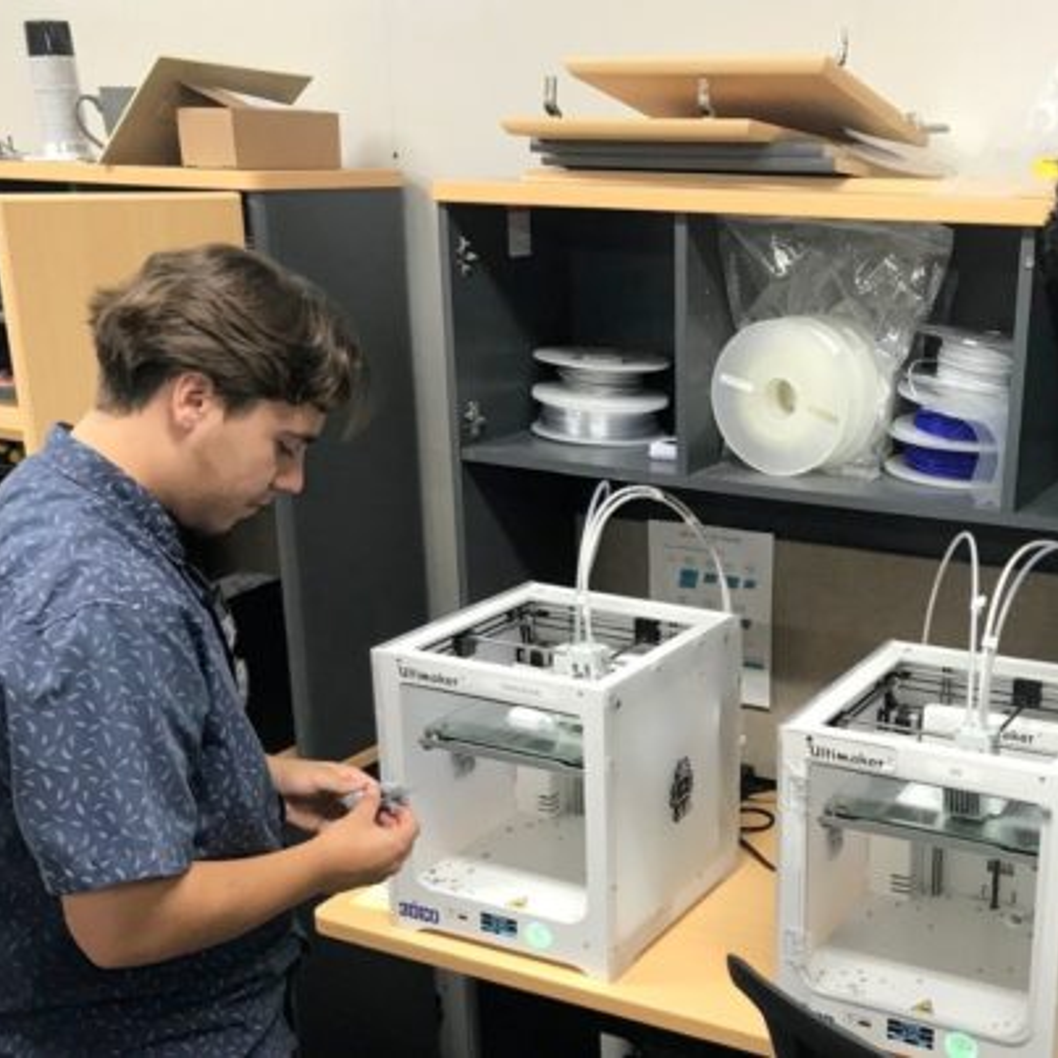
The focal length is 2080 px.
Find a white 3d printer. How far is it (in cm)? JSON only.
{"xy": [563, 765], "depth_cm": 262.7}
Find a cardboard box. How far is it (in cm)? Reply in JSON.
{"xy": [219, 106], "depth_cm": 309.5}
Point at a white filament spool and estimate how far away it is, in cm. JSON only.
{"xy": [799, 395], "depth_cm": 280.2}
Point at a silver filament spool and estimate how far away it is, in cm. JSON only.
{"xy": [597, 416], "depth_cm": 301.7}
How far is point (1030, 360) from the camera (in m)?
2.638
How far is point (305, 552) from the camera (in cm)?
320.0
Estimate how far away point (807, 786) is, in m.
2.507
